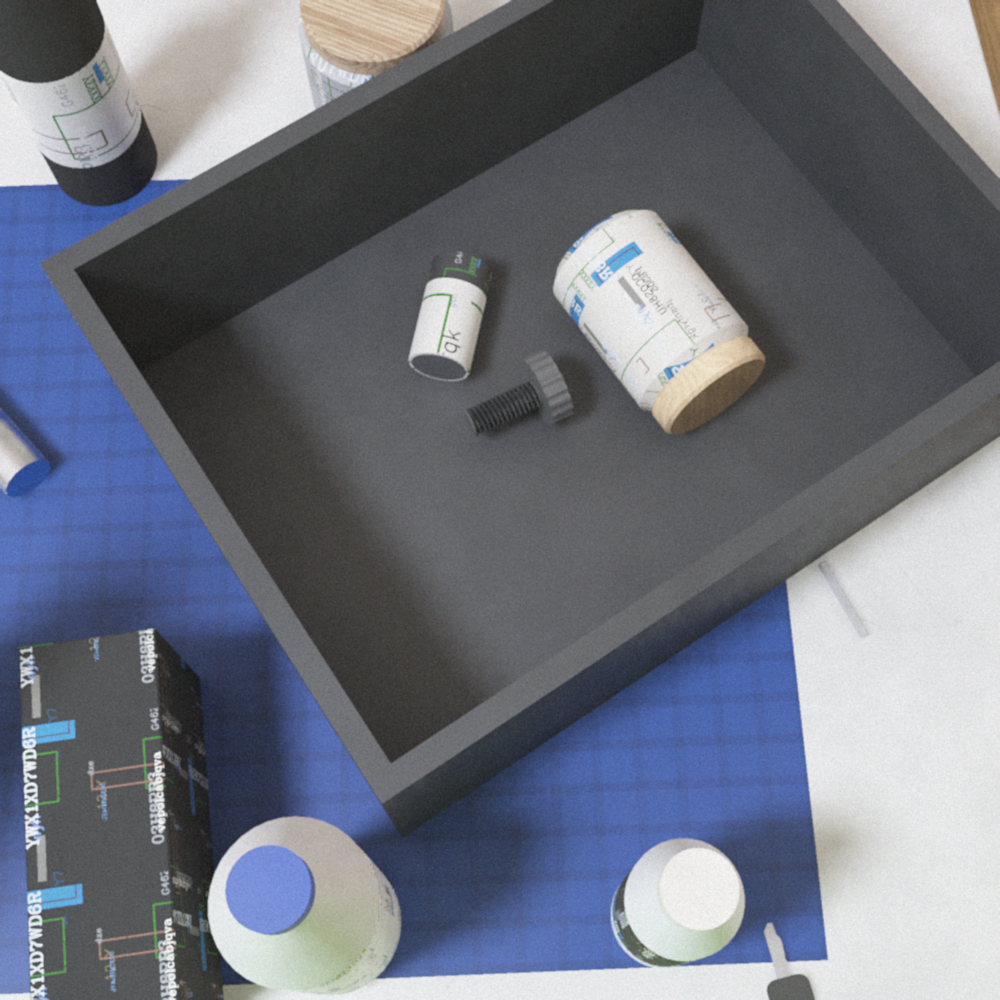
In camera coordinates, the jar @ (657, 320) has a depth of 0.718m.
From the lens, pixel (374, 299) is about 0.797m away.
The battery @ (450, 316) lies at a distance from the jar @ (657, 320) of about 0.111m.
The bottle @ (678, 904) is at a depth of 0.545m.
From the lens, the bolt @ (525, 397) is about 0.748m away.
